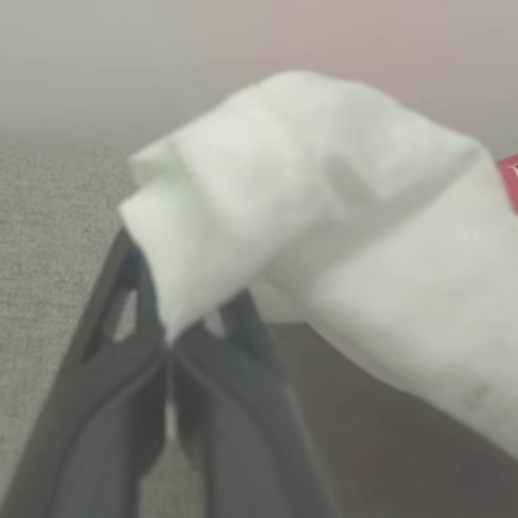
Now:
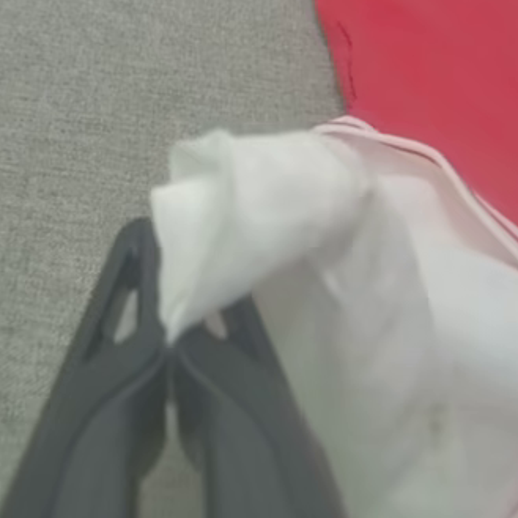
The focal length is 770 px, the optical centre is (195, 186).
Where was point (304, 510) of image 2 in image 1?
on the gripper
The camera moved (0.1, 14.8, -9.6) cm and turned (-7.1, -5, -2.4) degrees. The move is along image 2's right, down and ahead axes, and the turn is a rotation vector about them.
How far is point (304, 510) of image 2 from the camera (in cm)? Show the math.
Same point in image 1: it moves with the camera, so can't triangulate
Estimated depth ~ 6.2 cm
